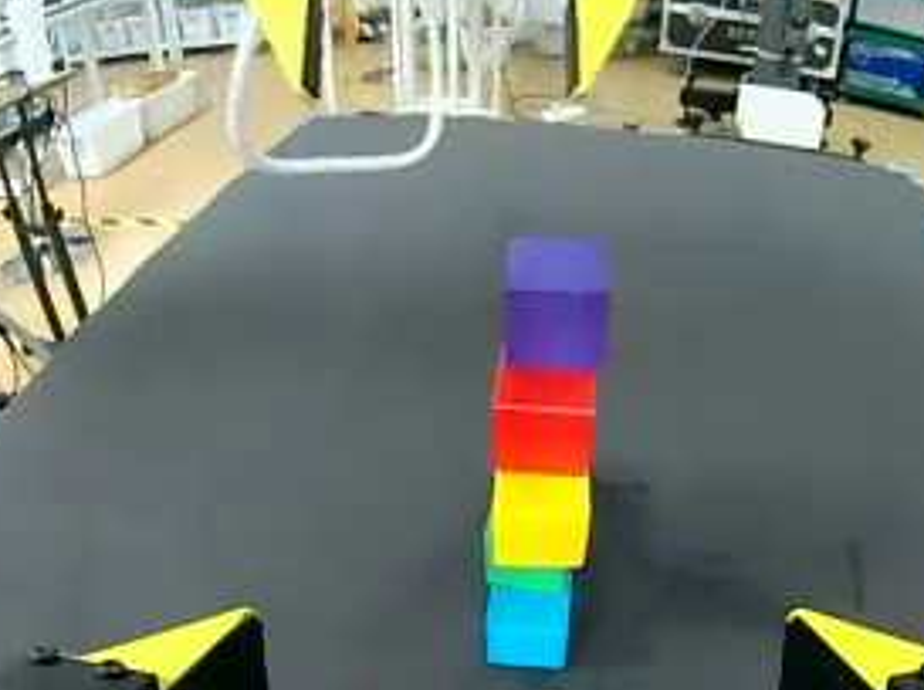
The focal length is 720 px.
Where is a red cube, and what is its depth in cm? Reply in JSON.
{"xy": [539, 410], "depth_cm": 21.3}
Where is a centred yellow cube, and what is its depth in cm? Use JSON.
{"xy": [539, 512], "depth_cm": 22.6}
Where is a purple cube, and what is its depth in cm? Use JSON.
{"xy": [553, 275], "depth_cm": 21.3}
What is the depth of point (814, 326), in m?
0.46
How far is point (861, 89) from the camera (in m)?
3.36
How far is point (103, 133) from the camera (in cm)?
239.5
